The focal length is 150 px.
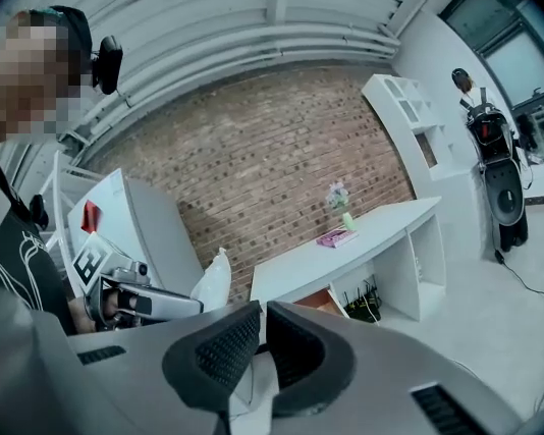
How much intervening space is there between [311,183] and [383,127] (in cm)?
123.7

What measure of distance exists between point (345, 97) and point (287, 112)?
787 mm

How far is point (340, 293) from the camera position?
1.174 meters

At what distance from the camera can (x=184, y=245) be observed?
0.986m

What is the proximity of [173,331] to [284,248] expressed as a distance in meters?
1.213

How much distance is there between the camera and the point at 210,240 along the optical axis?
1187 mm

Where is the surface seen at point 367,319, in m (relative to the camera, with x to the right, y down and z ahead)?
(0.765, 0.796, 0.978)

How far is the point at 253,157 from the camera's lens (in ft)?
4.144

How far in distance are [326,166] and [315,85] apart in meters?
1.018

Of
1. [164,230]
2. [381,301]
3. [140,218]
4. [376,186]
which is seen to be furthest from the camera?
[376,186]

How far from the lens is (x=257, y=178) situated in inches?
49.42

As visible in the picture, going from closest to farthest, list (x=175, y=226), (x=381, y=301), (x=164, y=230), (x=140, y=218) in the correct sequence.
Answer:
(x=140, y=218), (x=164, y=230), (x=175, y=226), (x=381, y=301)

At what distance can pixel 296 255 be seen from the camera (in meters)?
1.043

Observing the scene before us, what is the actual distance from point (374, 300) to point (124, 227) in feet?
6.045

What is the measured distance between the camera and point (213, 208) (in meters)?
1.205

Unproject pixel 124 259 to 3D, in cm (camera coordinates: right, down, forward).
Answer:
(-21.4, 6.0, 16.4)

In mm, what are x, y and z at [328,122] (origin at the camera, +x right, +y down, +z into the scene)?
(571, -945, 1366)

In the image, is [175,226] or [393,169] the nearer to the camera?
[175,226]

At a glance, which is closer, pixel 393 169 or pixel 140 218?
pixel 140 218

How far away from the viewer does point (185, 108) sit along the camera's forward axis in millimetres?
1233

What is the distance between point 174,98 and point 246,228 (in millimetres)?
1602

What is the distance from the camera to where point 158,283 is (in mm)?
567

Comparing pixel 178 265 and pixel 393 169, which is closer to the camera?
pixel 178 265
